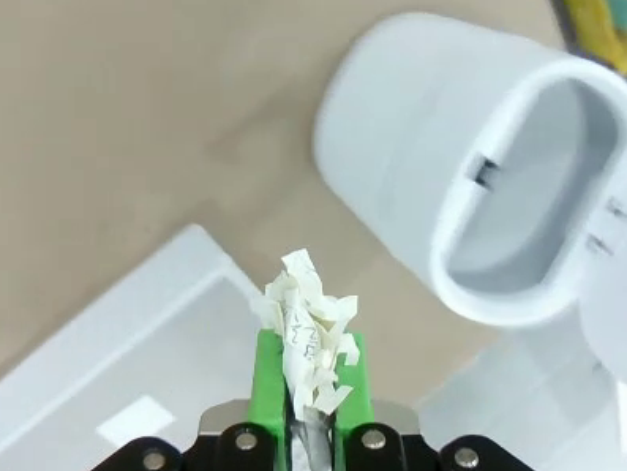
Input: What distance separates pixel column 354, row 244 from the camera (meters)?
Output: 0.390 m
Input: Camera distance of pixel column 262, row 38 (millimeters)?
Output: 300 mm
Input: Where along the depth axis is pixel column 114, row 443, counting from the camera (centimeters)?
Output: 39.2 cm
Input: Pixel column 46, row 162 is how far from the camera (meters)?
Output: 0.286 m
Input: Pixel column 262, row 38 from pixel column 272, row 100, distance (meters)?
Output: 0.036 m
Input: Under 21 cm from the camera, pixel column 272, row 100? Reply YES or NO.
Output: NO
